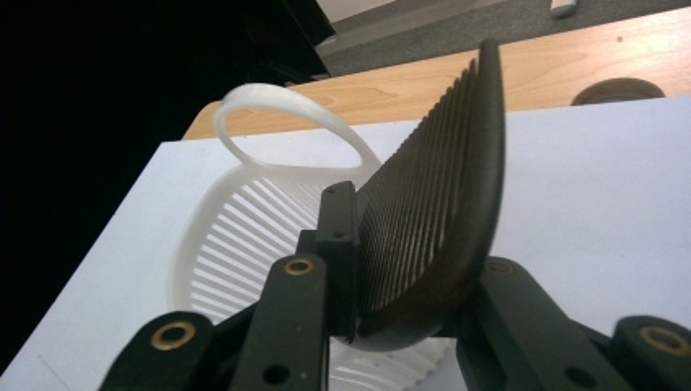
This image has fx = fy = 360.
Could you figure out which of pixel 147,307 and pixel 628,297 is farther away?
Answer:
Seen from the camera, of pixel 147,307 and pixel 628,297 the further one is pixel 147,307.
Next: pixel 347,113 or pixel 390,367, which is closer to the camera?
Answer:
Depth-wise, of pixel 347,113 and pixel 390,367, the nearer is pixel 390,367.
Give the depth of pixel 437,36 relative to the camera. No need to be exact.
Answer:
The estimated depth of pixel 437,36 from the camera is 137 centimeters.
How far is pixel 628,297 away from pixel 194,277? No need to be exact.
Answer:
The straight-line distance between pixel 628,297 and pixel 194,277 is 21 centimeters.
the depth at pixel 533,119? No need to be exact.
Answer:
The camera depth at pixel 533,119 is 23 centimeters.
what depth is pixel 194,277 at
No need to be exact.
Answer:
In this image, the depth of pixel 194,277 is roughly 19 centimeters.
